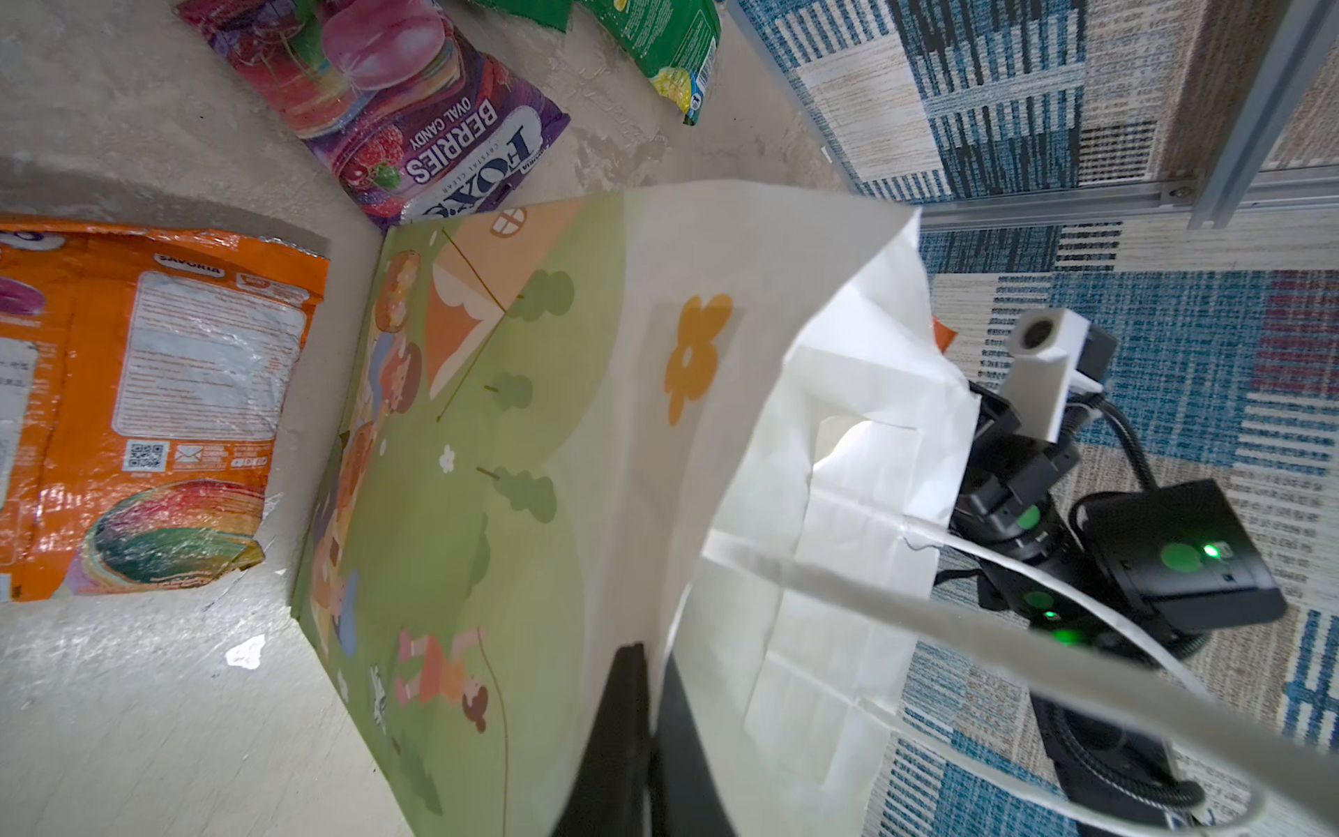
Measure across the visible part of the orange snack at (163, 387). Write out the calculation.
True size ≈ 14.2 cm
Edges: (163, 229), (163, 587)
Size in pixels = 587 - 229 = 358 px
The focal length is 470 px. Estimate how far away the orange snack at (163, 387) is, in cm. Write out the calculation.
Distance from the camera = focal length · true size / size in pixels = 470 · 14.2 / 358 = 18.6 cm
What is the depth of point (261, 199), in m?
0.225
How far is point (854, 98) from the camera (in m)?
0.580
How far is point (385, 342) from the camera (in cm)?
22.2
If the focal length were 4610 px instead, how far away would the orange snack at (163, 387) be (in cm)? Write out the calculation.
Distance from the camera = focal length · true size / size in pixels = 4610 · 14.2 / 358 = 182.9 cm
